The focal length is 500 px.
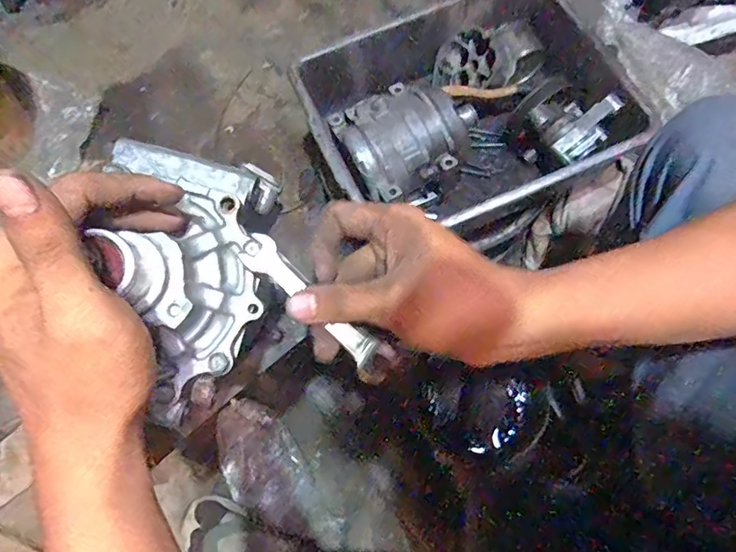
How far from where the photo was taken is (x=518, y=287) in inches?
10.32

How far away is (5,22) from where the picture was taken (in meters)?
1.075

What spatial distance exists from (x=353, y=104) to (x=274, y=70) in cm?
40.4

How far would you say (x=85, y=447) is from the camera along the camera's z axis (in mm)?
210

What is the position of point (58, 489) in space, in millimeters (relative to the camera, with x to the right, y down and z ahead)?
(-122, 84, 208)

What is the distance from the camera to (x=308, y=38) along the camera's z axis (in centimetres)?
103.0

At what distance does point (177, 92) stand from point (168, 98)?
0.073 feet

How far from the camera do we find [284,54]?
1001mm

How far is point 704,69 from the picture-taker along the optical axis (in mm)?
841

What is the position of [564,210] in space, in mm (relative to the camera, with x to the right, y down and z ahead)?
(303, -101, 751)

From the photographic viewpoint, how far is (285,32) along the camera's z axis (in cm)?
103.0

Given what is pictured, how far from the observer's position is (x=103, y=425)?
21.0 centimetres

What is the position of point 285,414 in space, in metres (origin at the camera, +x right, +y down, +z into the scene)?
(-0.120, 0.202, 0.749)

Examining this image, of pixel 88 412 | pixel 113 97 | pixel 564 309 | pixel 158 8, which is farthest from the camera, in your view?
pixel 158 8

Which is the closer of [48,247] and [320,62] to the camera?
[48,247]

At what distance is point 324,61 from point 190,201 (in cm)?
41.4

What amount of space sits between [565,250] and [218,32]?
0.804 meters

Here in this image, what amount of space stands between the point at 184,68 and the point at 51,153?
0.287m

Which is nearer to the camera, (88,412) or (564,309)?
(88,412)

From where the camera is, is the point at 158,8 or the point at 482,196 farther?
the point at 158,8

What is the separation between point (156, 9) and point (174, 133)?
341mm

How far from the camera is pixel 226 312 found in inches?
11.29

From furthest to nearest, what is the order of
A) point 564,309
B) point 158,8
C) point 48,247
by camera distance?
point 158,8, point 564,309, point 48,247
